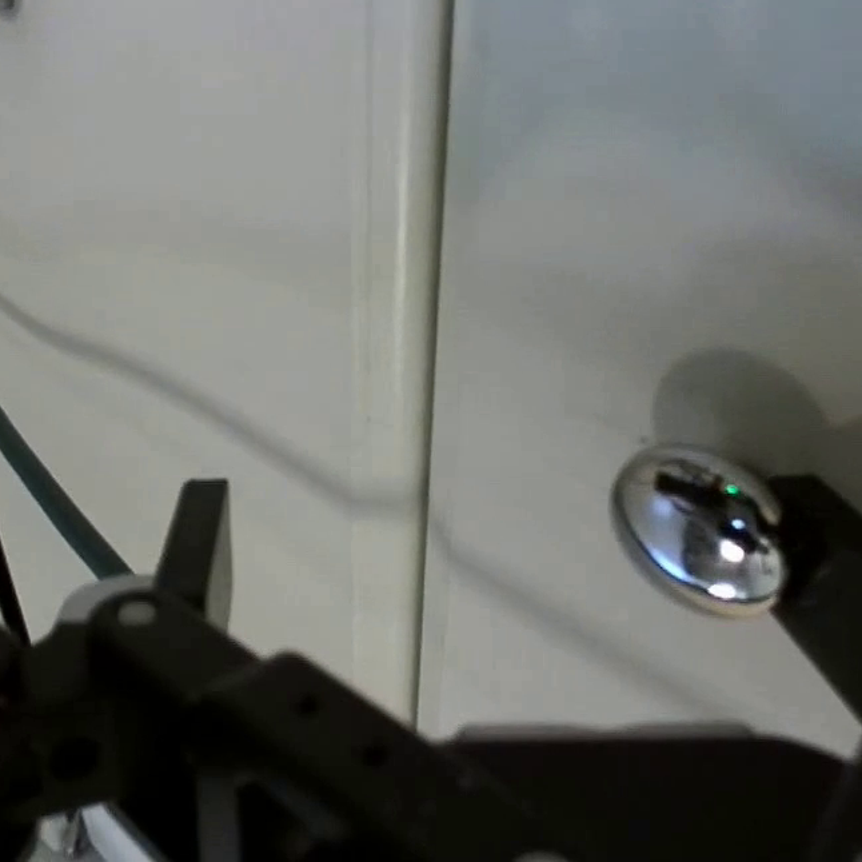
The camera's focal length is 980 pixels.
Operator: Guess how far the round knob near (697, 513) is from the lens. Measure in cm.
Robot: 16.0 cm
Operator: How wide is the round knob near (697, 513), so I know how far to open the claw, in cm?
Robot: 3.1 cm
